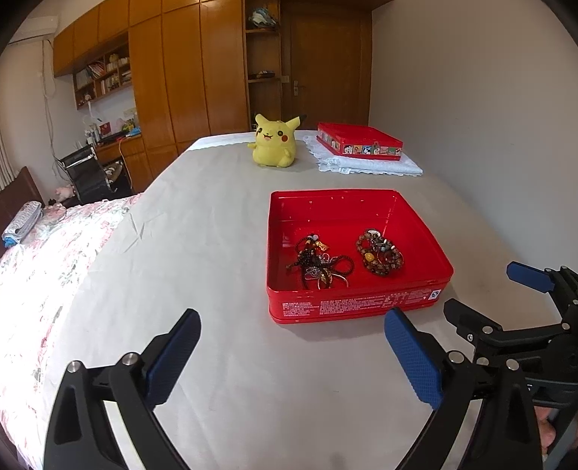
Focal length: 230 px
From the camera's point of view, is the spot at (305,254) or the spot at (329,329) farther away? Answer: the spot at (305,254)
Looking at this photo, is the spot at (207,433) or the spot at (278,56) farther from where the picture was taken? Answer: the spot at (278,56)
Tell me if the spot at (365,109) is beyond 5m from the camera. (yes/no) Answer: no
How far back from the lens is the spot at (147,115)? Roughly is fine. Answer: 1.7m
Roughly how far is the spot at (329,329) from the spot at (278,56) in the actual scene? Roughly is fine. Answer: 2.3m
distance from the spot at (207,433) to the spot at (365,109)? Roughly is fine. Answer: 2.9m
